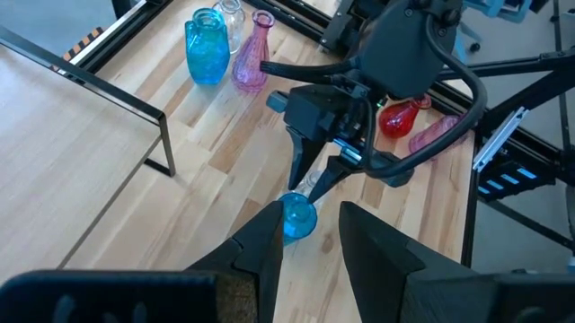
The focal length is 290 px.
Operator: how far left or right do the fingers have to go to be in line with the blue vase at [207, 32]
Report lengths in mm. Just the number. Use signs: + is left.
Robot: +137
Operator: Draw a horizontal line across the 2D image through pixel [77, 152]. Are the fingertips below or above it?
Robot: below
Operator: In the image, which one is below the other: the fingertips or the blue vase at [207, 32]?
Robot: the fingertips
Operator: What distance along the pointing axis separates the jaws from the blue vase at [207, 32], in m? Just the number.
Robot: 0.387
